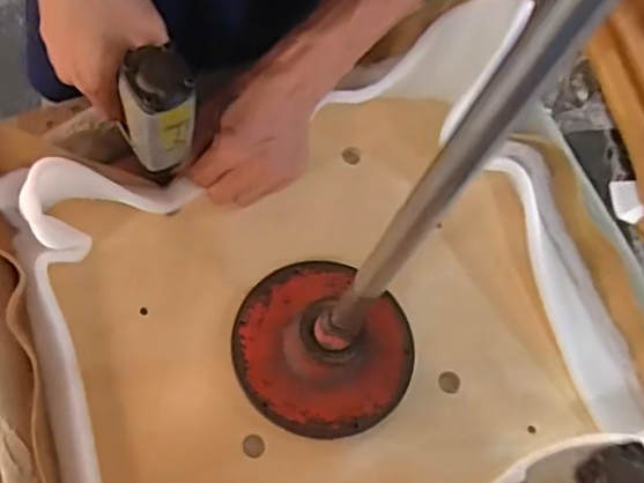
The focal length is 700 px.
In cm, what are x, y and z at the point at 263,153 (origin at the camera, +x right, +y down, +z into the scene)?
(-4.9, -6.8, 56.6)

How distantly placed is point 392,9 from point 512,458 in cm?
36.7

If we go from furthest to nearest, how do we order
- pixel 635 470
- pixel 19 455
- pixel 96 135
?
pixel 96 135, pixel 19 455, pixel 635 470

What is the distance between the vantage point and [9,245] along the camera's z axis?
0.554 meters

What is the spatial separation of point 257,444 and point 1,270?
25.2 centimetres

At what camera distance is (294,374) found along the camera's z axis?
54.1 cm

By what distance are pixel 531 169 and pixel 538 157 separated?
0.012 m

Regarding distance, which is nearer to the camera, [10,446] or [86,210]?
[10,446]

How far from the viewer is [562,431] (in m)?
0.590

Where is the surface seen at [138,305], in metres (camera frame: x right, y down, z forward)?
(-0.153, 0.053, 0.563)

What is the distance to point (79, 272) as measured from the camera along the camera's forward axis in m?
0.552

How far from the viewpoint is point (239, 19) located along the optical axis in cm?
56.7

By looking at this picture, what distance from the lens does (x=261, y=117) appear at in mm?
554

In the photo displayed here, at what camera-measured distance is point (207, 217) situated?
0.607 metres

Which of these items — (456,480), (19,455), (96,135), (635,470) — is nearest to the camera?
(635,470)

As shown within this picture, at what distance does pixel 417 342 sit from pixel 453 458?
0.098 m

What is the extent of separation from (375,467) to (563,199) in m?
0.283

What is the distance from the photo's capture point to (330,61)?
1.906 feet

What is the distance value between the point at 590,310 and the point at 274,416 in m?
0.280

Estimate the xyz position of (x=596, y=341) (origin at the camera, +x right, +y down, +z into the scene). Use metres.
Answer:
(0.222, 0.086, 0.618)

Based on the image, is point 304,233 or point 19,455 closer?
point 19,455

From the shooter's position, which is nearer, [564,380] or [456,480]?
[456,480]

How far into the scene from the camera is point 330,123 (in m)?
0.651
